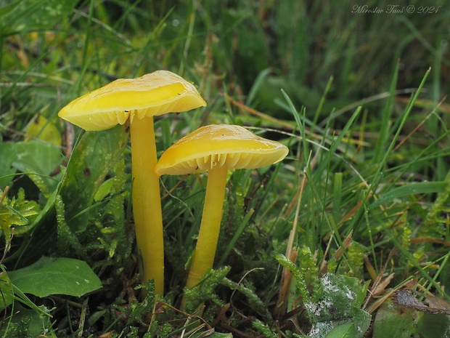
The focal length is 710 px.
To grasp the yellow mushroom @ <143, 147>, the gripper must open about 1.5 inches.
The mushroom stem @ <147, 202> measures 0.3 inches across.
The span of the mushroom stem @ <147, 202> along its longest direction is 2.0 inches.
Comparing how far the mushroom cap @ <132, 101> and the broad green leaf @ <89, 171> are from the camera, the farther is the broad green leaf.
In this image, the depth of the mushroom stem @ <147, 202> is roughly 7.8 inches.
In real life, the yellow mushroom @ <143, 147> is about 2.3 inches long.
